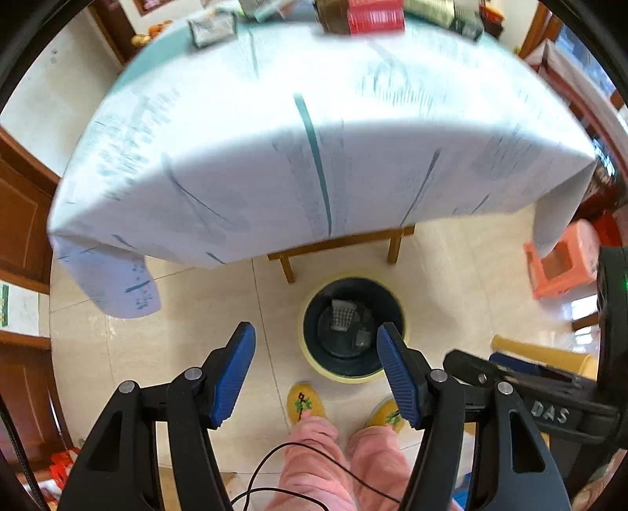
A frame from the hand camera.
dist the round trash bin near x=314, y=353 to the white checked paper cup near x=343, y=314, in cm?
~20.5 cm
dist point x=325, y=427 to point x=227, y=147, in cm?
~66.9 cm
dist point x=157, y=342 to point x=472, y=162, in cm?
~99.3 cm
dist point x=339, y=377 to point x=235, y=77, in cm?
~50.9 cm
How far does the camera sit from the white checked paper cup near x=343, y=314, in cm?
~68.5 cm
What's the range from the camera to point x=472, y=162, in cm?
~15.8 cm
